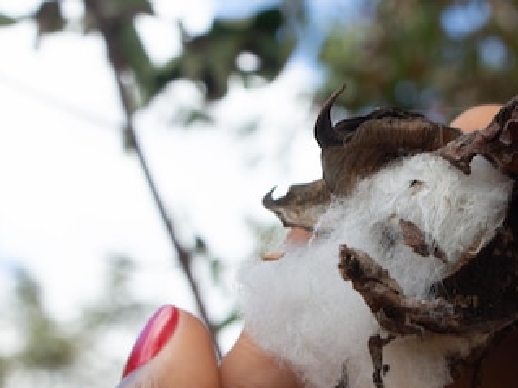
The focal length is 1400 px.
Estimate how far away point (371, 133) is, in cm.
22.6
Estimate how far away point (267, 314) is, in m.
0.236
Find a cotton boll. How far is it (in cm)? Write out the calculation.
Position in the image: (341, 315)
Edges: (302, 380), (474, 159)
Apparent size = √((474 − 302)² + (380 − 159)²) = 280 px
Physical size ≈ 4.5 cm
Distance = focal length × physical size ÷ apparent size = 1400 × 4.5 ÷ 280 = 22.5 cm
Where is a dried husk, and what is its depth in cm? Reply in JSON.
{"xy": [483, 276], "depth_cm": 21.6}
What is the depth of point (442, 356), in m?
0.223
